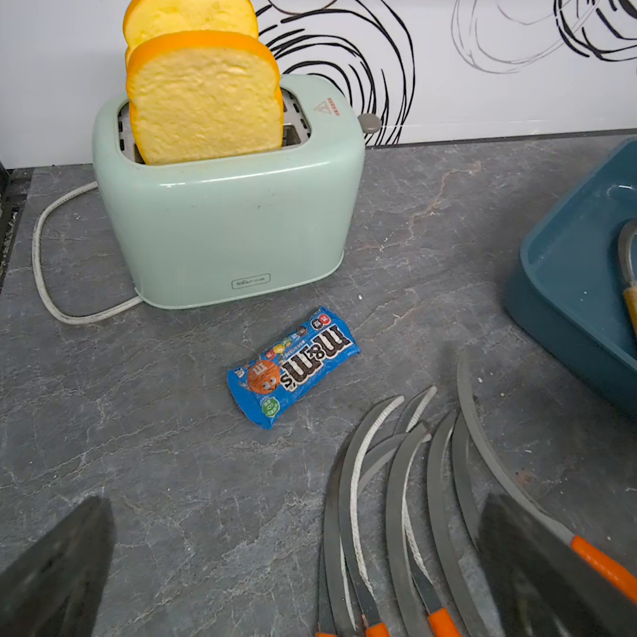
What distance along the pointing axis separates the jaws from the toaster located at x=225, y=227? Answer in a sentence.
To be level with the toaster located at x=225, y=227, the gripper must still advance 249 millimetres.
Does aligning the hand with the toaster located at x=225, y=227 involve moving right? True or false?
False.
